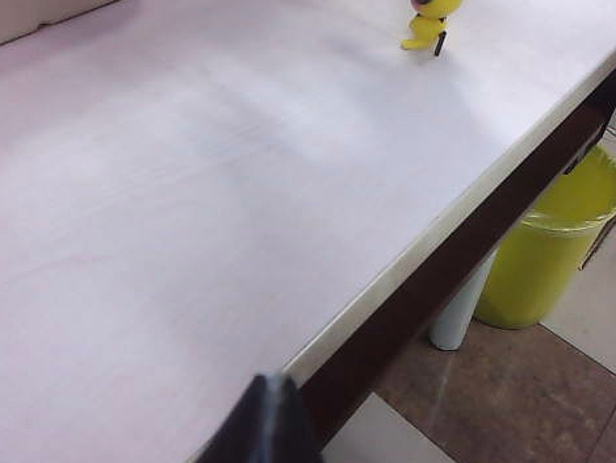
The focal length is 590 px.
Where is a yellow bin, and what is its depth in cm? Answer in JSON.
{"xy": [543, 250], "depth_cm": 91.0}
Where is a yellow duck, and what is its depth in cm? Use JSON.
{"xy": [435, 0], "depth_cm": 31.7}
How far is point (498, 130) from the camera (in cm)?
29.7
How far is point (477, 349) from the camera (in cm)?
101.0
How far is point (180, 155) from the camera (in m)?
0.274
